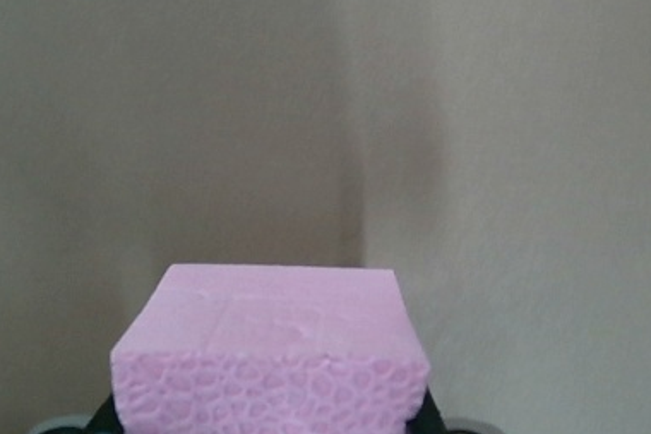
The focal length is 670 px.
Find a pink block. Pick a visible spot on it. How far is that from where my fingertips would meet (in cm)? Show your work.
Where the fingertips would meet: pixel (277, 408), depth ≈ 16.4 cm
Pink block: pixel (269, 385), depth ≈ 12.5 cm
Forward = object depth − fingertip depth = 12.5 − 16.4 = -3.9 cm
Right of the fingertips ≈ 0.1 cm
Down from the fingertips ≈ -1.9 cm
Total distance = √(forward² + right² + down²) = √((-3.9)² + 0.1² + (-1.9)²) = 4.3 cm
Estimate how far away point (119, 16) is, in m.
0.212
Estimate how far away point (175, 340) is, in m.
0.128
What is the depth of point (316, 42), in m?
0.210
